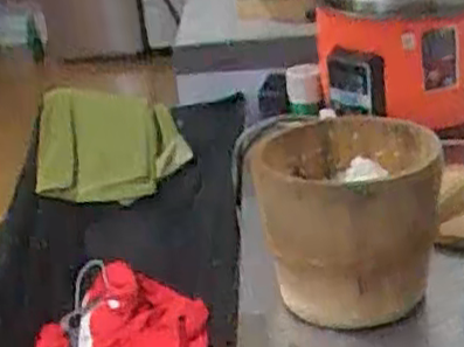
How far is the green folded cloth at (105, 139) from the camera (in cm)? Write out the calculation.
Edges: (37, 149), (192, 150)
Physical span ≈ 31.2 cm
Span in pixels = √((192 − 37)² + (150 − 149)²) = 155 px
Focal length ≈ 810 px
Distance = focal length × physical span ÷ span in pixels = 810 × 31.2 ÷ 155 = 163.0 cm
